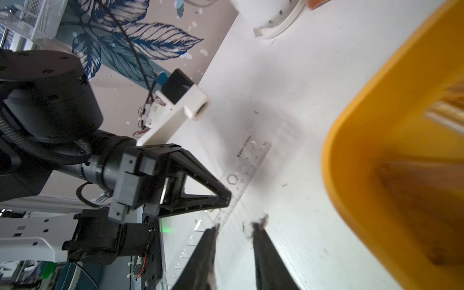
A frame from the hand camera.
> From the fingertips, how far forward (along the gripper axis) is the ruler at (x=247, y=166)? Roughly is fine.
around 15 cm
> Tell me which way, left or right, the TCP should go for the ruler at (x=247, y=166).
right
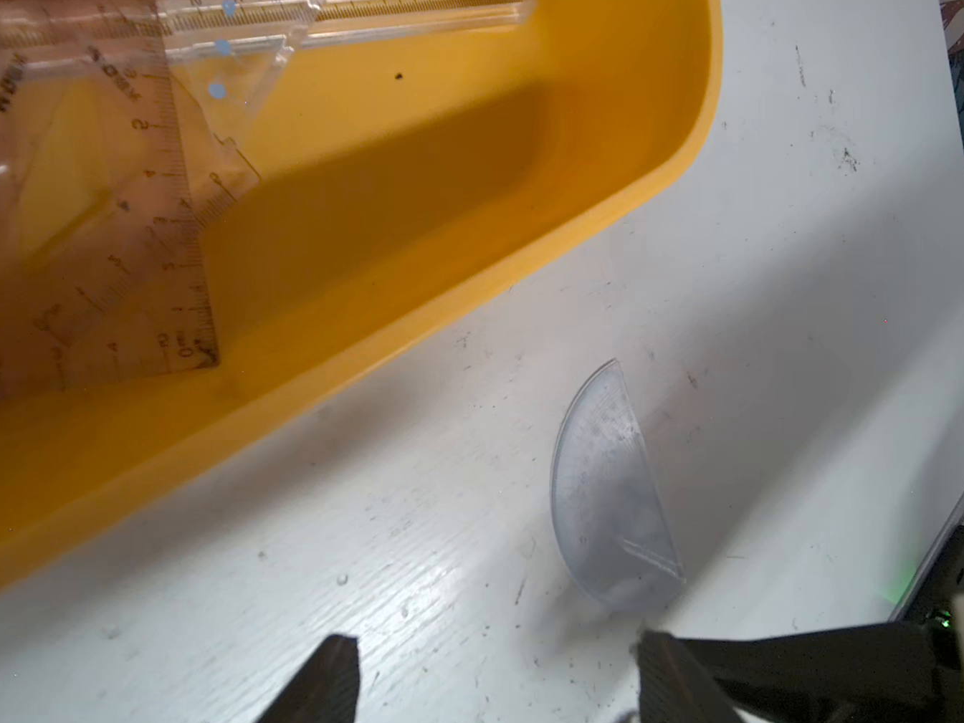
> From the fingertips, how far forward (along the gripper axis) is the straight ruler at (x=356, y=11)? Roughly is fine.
around 11 cm
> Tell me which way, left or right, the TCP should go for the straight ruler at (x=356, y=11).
left
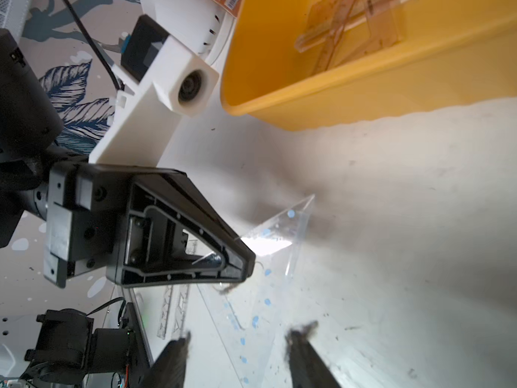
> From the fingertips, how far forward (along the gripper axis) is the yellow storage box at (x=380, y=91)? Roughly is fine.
around 8 cm
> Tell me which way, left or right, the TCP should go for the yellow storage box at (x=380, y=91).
right
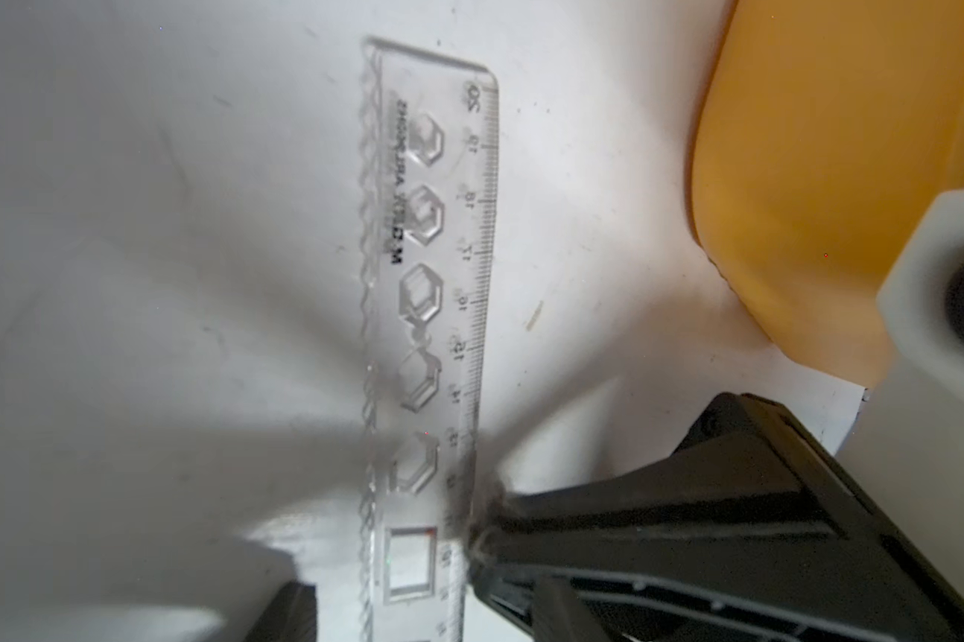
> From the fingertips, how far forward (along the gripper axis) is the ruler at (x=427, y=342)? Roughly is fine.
around 3 cm
